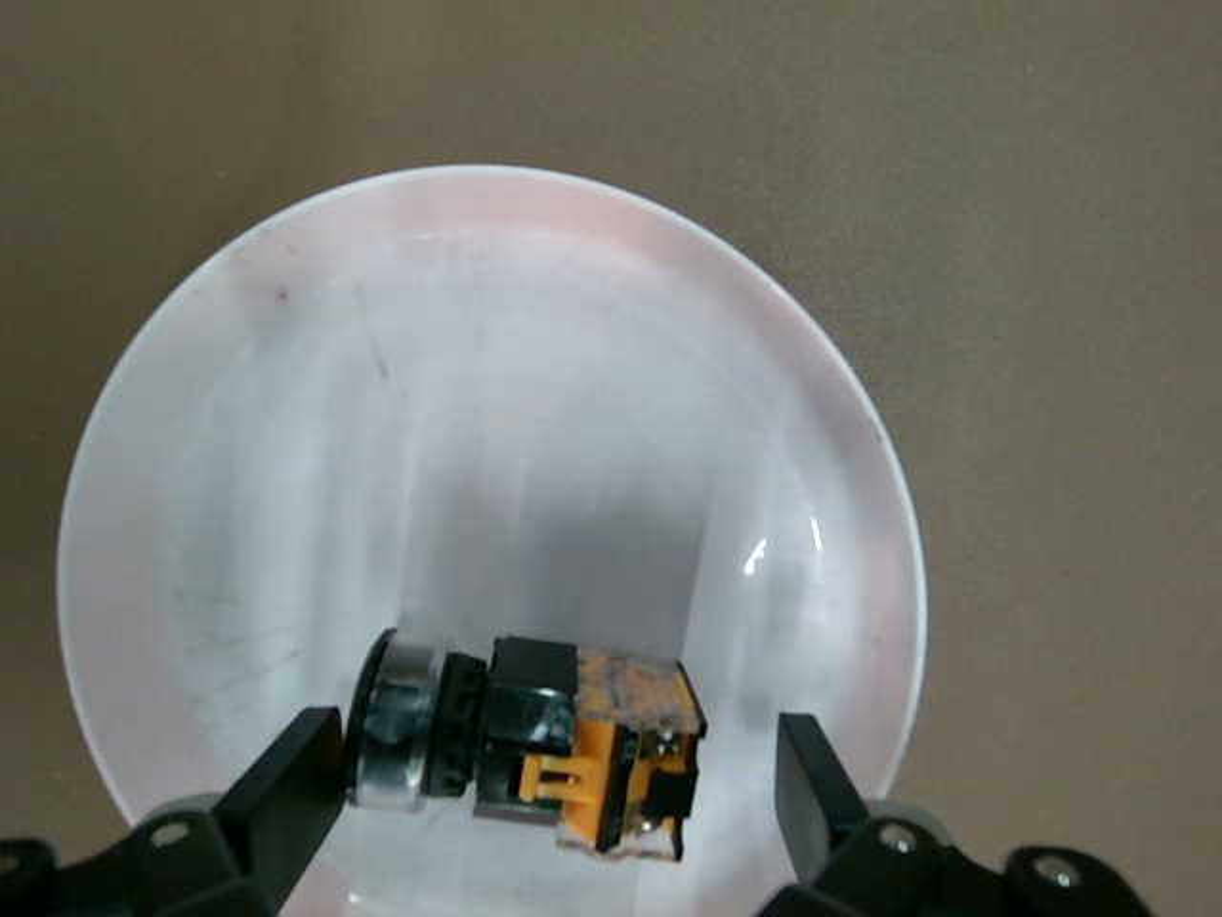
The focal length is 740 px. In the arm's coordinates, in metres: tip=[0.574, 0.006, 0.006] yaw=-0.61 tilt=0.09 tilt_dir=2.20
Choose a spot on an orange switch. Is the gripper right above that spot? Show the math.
Orange switch: pixel (592, 755)
Spot straight below the gripper: (567, 730)
Offset right in the picture ≈ 0.008 m
Offset up in the picture ≈ 0.006 m, ignoring height (the point only appears below the landing spot because of the viewpoint)
Picture right, in the arm's axes = (cos(yaw), sin(yaw)) = (cos(-0.61), sin(-0.61)) = (0.820, -0.573)
Picture up, in the arm's axes = (-sin(yaw), cos(yaw)) = (0.573, 0.820)
Move = offset right × picture right + offset up × picture up = 0.008 × (0.820, -0.573) + 0.006 × (0.573, 0.820) = (0.010, 0.000) m
Goal = tip + move = (0.574, 0.006) + (0.010, 0.000) = (0.584, 0.006) m
Distance to move = √(0.010² + 0.000²) = 0.010 m
Lined up (within 0.02 m)? 0.010 < 0.02, so yes
